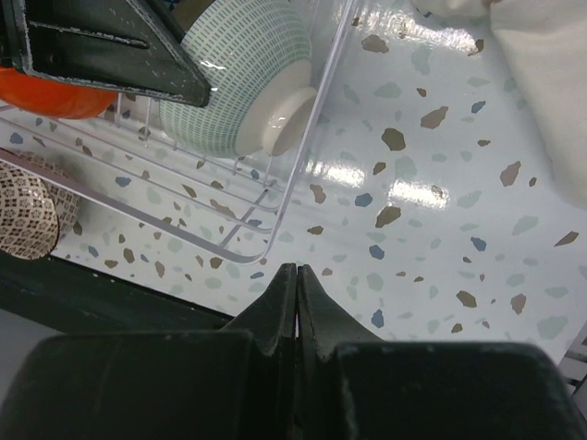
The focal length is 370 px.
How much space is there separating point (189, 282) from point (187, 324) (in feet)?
0.187

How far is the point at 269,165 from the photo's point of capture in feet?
1.076

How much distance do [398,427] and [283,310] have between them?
6.6 centimetres

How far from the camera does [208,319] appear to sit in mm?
415

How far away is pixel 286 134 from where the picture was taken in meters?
0.219

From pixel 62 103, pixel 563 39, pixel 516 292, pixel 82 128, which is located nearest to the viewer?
pixel 563 39

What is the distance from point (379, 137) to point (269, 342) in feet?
0.845

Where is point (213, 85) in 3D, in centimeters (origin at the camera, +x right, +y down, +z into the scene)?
(-4.1, -6.9, 18.7)

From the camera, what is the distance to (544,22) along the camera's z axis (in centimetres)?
20.3

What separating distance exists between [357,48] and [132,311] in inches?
15.03

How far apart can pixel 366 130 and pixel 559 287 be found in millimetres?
213

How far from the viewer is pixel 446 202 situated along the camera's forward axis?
30.3 cm

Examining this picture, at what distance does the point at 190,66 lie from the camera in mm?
180

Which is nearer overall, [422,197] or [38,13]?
[38,13]

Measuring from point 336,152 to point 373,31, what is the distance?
0.314 feet

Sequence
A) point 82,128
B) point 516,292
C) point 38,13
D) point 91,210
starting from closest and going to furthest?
1. point 38,13
2. point 516,292
3. point 82,128
4. point 91,210

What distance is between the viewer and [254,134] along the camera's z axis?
212 mm

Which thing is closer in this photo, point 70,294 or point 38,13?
point 38,13

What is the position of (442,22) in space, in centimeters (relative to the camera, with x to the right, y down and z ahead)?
(10.7, -14.2, 26.0)

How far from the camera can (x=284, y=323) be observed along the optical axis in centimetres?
8.5

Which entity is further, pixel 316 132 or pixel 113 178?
pixel 113 178

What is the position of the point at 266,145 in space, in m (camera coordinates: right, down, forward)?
(-0.016, -0.044, 0.218)

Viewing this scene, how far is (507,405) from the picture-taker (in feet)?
0.096
